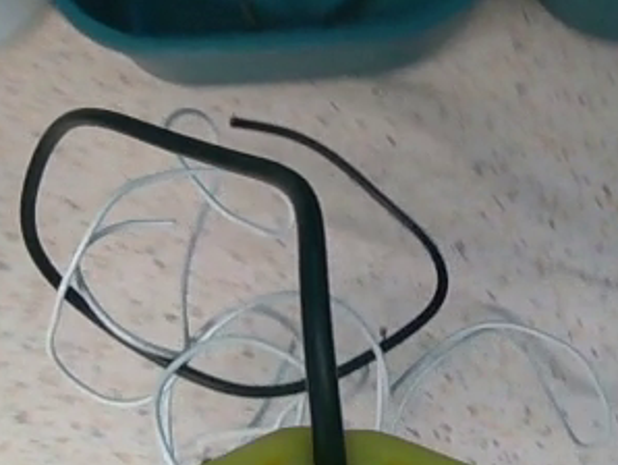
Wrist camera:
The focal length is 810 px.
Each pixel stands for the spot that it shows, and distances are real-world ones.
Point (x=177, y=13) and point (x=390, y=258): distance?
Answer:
13 cm
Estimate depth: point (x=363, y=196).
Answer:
31 cm
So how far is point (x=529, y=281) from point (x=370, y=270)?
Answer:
6 cm
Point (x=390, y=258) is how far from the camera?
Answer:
30 cm
